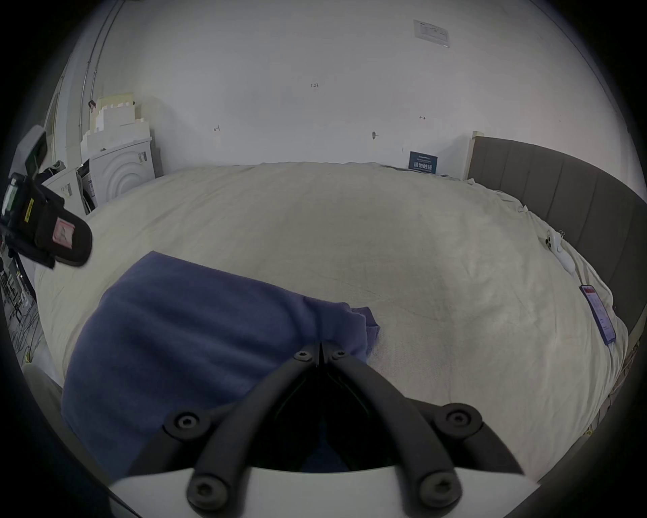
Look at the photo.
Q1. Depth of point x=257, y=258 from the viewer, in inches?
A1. Around 8.3 inches.

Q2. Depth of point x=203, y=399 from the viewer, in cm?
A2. The camera is 8.7 centimetres from point x=203, y=399.

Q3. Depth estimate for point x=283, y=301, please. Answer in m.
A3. Depth: 0.135 metres.

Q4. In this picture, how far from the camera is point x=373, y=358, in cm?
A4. Looks like 12.4 centimetres.

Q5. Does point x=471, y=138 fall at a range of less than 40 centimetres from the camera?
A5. No.

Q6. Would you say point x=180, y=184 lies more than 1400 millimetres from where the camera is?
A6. No.

